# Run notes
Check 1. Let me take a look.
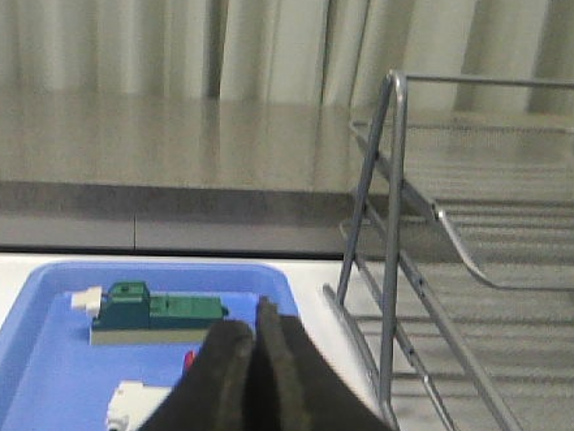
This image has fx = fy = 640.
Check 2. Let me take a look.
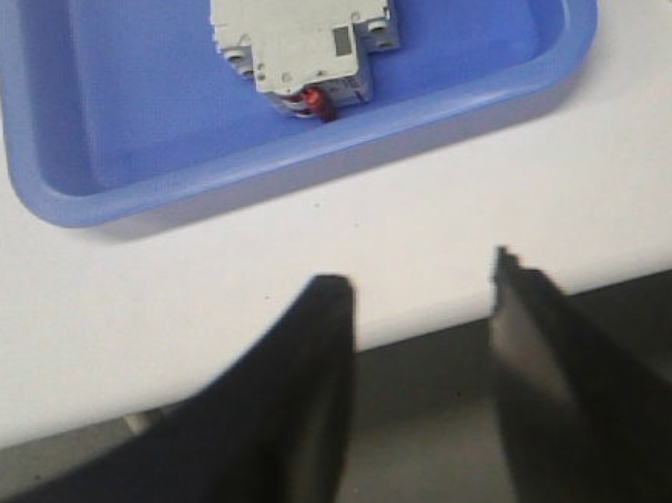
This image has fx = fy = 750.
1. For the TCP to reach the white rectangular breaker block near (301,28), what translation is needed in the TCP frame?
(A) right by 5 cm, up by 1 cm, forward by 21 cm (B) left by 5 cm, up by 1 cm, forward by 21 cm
(B) left by 5 cm, up by 1 cm, forward by 21 cm
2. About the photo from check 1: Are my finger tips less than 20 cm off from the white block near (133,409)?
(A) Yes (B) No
(B) No
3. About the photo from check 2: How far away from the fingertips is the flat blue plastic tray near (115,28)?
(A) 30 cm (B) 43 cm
(A) 30 cm
